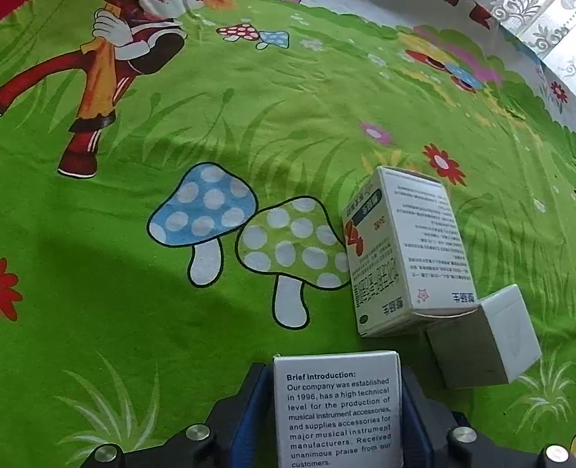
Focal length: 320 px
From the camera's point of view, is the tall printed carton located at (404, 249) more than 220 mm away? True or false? false
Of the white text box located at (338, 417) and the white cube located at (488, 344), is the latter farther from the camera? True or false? true
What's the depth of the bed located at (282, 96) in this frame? It's roughly 208 mm from the lens.
